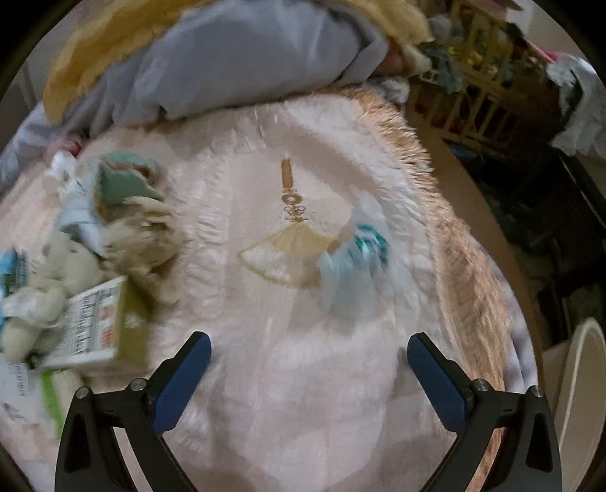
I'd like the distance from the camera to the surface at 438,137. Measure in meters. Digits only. 0.223
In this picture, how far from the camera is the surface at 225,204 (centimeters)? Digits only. 15.5
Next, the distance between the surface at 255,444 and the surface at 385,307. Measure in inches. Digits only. 3.7
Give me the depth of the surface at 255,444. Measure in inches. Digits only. 3.2
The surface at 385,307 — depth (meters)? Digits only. 0.119
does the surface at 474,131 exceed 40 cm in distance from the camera yes
